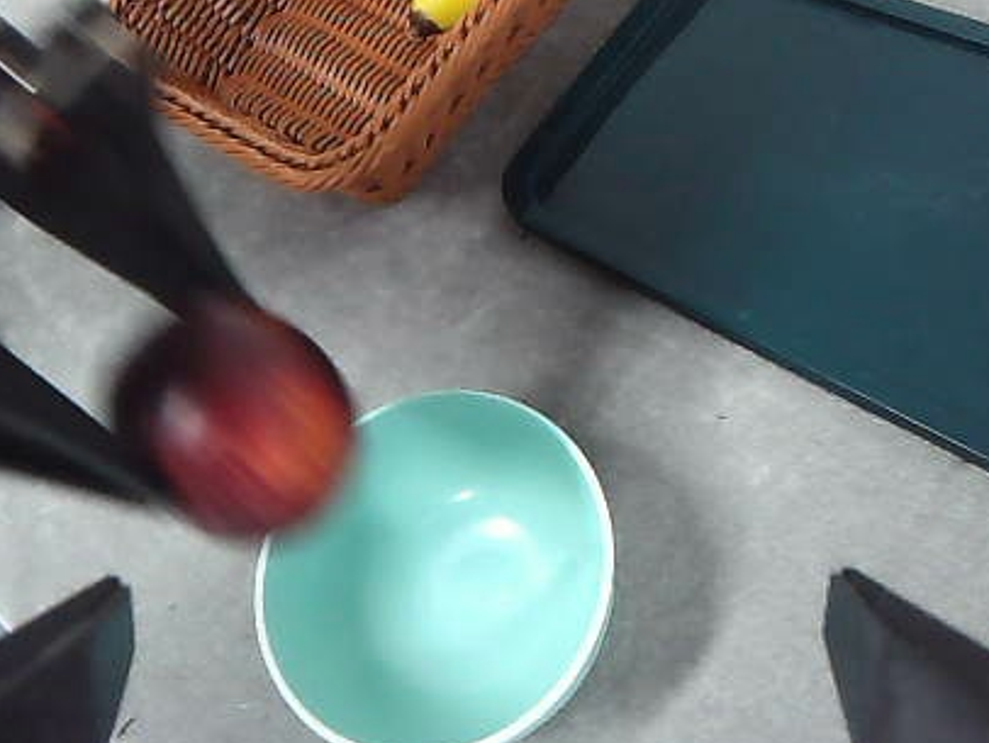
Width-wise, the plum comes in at 0.053 m.
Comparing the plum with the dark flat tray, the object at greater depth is the dark flat tray.
